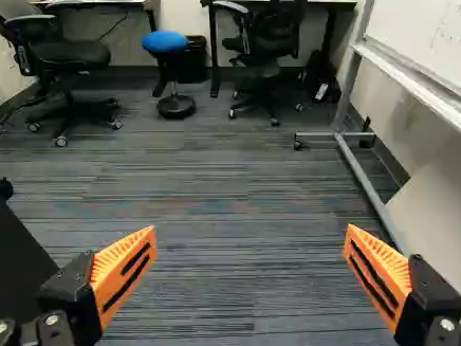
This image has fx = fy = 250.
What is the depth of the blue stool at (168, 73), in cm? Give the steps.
True size ≈ 61.8 cm
Opposite edges: (164, 31), (173, 118)
Size in pixels = √((173 − 164)² + (118 − 31)²) = 87 px
Depth = focal length × true size / size in pixels = 250 × 61.8 / 87 = 177.6 cm
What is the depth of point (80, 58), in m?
1.539
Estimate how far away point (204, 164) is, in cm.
160.7
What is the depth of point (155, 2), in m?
2.317
